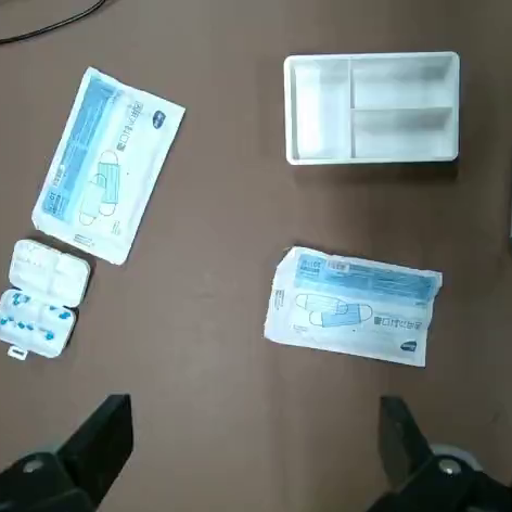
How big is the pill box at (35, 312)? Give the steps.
True size ≈ 17.6 cm
Edge pixels: (20, 360), (56, 249)
Size in pixels = sqrt((56 - 20)^2 + (360 - 249)^2) = 117 px
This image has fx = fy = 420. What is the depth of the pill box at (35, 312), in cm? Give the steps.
Distance = focal length * true size / size in pixels = 420 * 17.6 / 117 = 63.2 cm
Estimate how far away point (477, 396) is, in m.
0.646
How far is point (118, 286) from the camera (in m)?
0.627
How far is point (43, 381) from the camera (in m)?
0.644
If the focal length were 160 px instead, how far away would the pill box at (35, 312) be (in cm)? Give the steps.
Distance = focal length * true size / size in pixels = 160 * 17.6 / 117 = 24.1 cm
